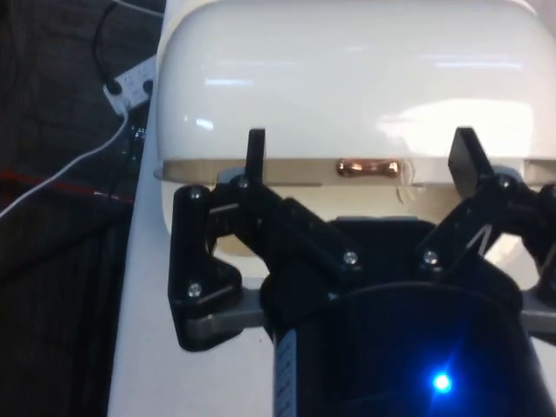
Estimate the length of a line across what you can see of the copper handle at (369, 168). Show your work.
Actual size ≈ 4.3 cm
Opposite edges: (336, 168), (400, 168)
Size in the image = 400 - 336 = 64 px
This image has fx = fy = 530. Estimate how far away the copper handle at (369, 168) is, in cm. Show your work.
Distance from the camera = focal length · actual size / size in the image = 530 · 4.3 / 64 = 35.6 cm
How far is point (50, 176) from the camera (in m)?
1.470
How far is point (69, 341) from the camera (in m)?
1.543
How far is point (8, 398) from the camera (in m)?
1.594
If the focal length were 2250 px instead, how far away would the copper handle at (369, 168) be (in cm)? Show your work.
Distance from the camera = focal length · actual size / size in the image = 2250 · 4.3 / 64 = 151.2 cm
